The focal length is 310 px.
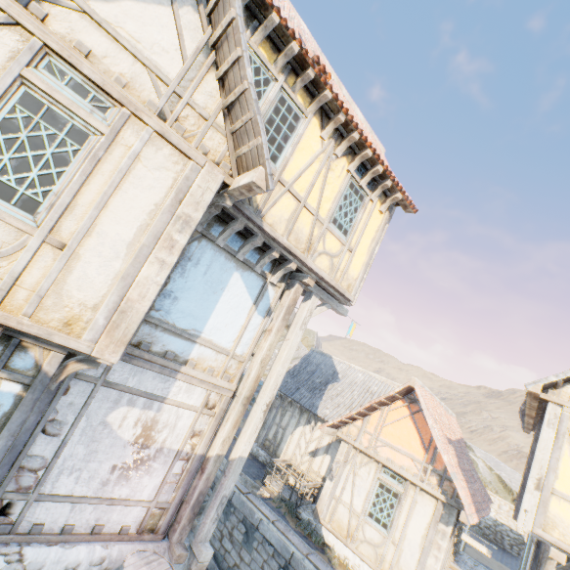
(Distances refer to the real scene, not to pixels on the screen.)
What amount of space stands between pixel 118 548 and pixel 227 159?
22.2 ft

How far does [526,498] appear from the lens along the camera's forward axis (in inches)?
302

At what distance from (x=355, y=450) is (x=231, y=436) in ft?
23.9

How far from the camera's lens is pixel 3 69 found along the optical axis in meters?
3.16

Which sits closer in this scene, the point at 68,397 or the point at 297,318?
the point at 68,397

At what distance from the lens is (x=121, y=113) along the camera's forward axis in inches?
148

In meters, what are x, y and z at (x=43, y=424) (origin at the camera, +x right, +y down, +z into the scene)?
(-3.54, 2.05, 4.51)

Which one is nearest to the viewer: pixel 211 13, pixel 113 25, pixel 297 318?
pixel 113 25

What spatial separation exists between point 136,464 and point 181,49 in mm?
6689

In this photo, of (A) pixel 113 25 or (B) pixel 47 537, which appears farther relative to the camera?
(B) pixel 47 537

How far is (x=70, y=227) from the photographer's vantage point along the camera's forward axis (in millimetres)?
3606

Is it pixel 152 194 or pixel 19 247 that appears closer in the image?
pixel 19 247

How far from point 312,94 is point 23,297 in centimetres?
589

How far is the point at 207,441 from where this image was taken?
20.7ft

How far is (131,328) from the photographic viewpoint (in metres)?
4.07

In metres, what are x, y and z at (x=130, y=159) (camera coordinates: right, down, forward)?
(-1.95, -1.58, 3.87)

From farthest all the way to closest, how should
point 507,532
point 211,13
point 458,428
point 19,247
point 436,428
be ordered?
point 507,532
point 458,428
point 436,428
point 211,13
point 19,247

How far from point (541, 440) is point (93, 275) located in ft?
34.2

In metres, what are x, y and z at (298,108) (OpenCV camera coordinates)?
(0.26, -3.42, 6.02)

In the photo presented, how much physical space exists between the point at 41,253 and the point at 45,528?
436 cm

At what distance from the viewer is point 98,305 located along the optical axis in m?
3.83

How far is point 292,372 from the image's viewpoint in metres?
18.1

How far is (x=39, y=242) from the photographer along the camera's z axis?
3.42 metres
